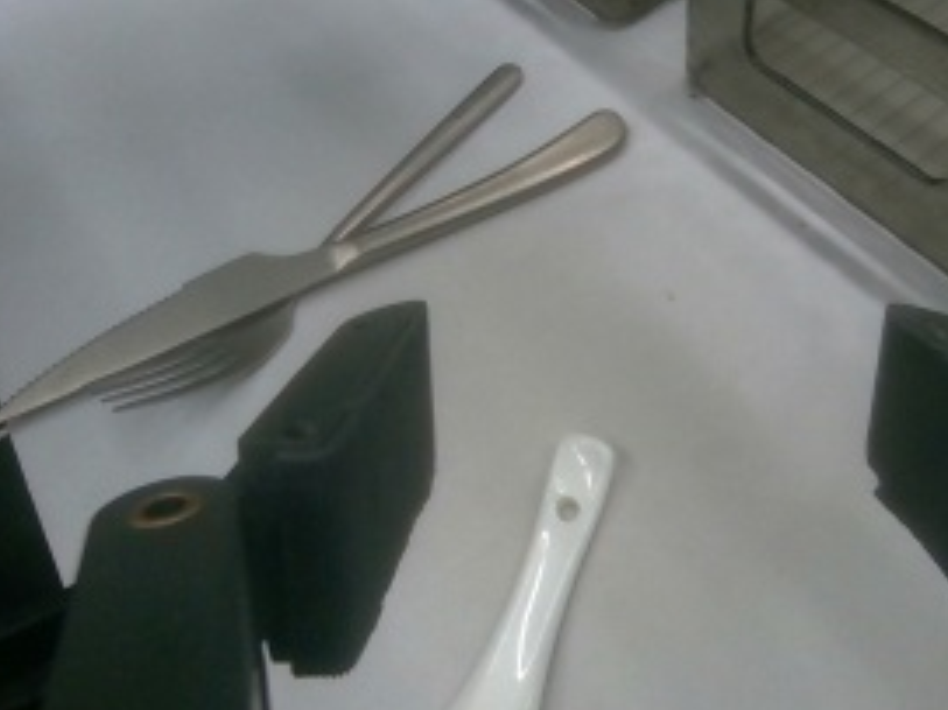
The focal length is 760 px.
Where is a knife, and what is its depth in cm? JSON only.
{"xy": [260, 278], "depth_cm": 25.8}
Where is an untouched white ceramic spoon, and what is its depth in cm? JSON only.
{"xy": [505, 687], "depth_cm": 18.2}
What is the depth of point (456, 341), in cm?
24.4
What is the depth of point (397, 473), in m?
0.087
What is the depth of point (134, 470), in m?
0.228
